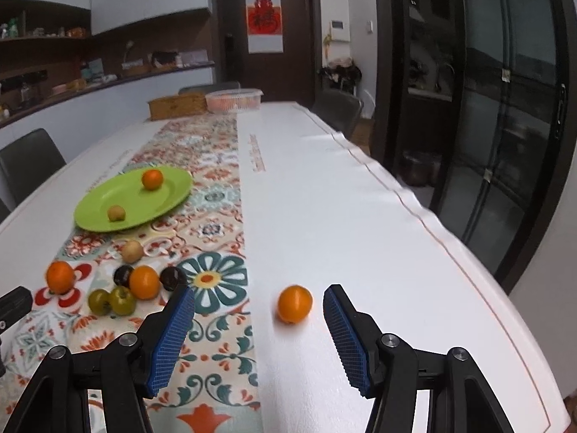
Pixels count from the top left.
Prompt: Which is it for the lone orange seen at 294,303 to reach the white cloth seen at 340,224: farther from the camera, or closer to it?
Response: Farther.

Prompt: Considering only the vertical axis of the image, is the white cloth seen at 340,224 down or up from the lone orange seen at 294,303?
Response: Up.

Prompt: Can you tell me if the lone orange seen at 294,303 is narrow enough for a gripper that opens to 10mm? (Y/N)
Response: N.

